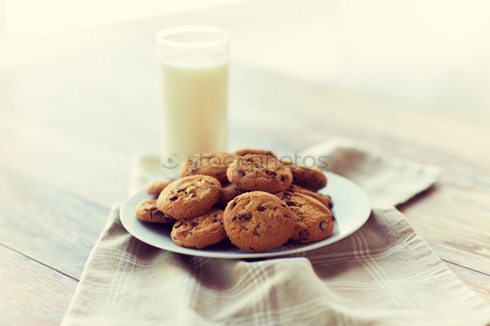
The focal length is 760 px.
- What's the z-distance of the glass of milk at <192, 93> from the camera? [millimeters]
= 768
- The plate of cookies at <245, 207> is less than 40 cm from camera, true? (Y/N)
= N
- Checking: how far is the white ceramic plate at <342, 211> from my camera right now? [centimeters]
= 65.7
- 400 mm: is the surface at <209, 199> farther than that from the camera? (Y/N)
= Y
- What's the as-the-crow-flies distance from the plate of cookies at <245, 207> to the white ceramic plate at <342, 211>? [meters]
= 0.104
